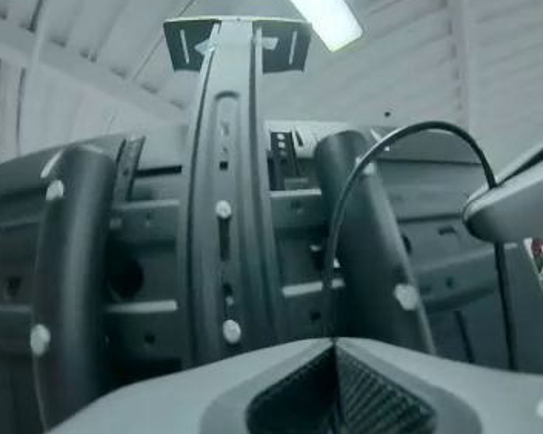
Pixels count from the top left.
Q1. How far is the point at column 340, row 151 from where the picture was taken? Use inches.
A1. I'd estimate 6.3 inches.

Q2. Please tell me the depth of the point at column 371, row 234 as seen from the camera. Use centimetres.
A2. Its depth is about 13.5 centimetres.

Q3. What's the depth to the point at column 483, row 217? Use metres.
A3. 0.082 metres.

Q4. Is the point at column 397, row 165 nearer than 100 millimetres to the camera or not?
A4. No

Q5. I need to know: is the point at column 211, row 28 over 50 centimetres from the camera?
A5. No

